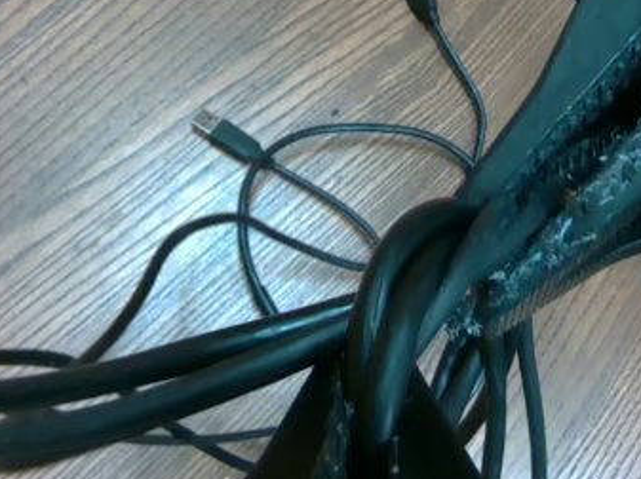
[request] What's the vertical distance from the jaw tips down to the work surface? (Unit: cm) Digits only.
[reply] 22.8
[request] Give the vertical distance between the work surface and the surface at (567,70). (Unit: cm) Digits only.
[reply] 24.4
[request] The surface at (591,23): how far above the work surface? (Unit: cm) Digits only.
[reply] 24.8
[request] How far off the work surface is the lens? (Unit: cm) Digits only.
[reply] 32.8
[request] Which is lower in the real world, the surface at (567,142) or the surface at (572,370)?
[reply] surface at (572,370)
